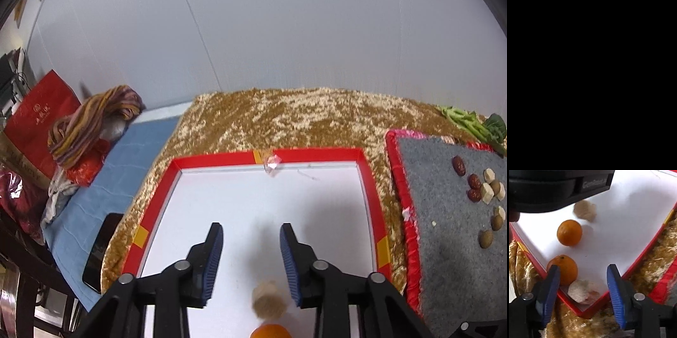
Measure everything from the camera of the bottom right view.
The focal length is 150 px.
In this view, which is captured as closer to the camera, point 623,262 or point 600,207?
point 623,262

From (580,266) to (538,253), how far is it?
7.2 cm

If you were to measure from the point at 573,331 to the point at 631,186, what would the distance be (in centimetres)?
22.0

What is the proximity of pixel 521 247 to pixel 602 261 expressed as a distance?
0.108 m

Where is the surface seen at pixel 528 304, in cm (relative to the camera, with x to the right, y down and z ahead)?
(-3.4, 2.8, 7.2)

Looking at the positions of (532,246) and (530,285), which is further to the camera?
(532,246)

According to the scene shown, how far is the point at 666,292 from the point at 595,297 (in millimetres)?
70

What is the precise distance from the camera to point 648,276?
14.6 centimetres

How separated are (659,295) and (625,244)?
2.93 inches

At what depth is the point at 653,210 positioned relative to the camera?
0.185 metres

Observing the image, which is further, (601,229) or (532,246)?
(532,246)

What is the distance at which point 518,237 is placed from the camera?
21.4 centimetres

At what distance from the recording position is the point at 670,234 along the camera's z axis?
0.161 meters

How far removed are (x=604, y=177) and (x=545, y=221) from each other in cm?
17.6

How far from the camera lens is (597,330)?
131 mm

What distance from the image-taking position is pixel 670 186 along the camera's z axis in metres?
0.196

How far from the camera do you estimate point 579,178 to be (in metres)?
0.065

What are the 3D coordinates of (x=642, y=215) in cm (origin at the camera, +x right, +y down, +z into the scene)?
(6.6, -4.9, 18.6)

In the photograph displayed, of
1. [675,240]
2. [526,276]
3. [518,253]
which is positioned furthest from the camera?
[518,253]

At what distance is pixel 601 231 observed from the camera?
19.2 centimetres

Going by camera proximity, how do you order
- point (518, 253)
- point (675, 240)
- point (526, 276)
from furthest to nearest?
point (518, 253) > point (526, 276) > point (675, 240)

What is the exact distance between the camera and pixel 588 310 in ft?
0.406

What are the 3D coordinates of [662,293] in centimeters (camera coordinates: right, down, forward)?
(6.5, 3.9, 12.5)
